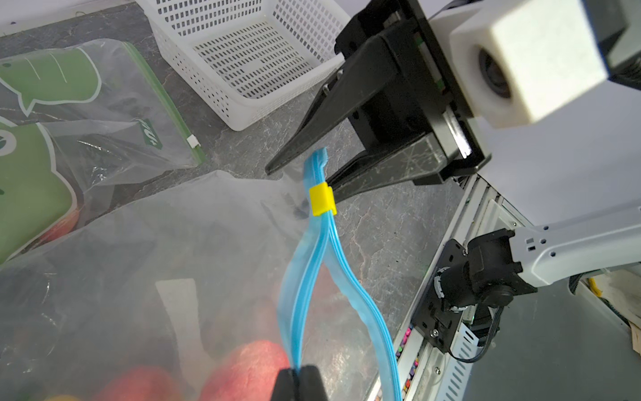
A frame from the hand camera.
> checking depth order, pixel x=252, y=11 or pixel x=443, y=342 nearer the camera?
pixel x=443, y=342
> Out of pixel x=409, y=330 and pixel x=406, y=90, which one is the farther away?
pixel x=409, y=330
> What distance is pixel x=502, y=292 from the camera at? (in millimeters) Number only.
428
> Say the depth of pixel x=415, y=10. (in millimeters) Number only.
157
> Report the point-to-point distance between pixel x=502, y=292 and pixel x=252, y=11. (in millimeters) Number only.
660
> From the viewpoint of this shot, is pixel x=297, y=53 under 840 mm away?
Yes.
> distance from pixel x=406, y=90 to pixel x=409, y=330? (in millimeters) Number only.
414
